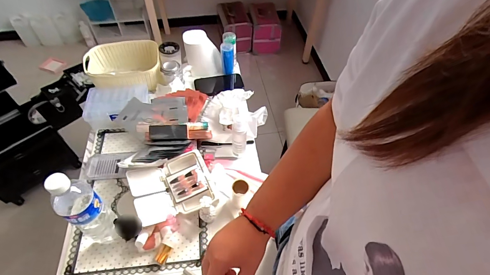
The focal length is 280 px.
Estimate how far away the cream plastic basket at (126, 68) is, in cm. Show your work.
Edge pixels: (82, 65), (160, 65)
True size ≈ 23.9 cm
Size in pixels = 160 - 82 = 78 px
Distance from the camera = focal length × true size / size in pixels = 280 × 23.9 / 78 = 85.8 cm
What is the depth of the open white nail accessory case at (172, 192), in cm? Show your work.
Edge pixels: (133, 202), (210, 177)
True size ≈ 18.2 cm
Size in pixels = √((210 - 133)² + (202 - 177)²) = 81 px
Distance from the camera = focal length × true size / size in pixels = 280 × 18.2 / 81 = 62.9 cm
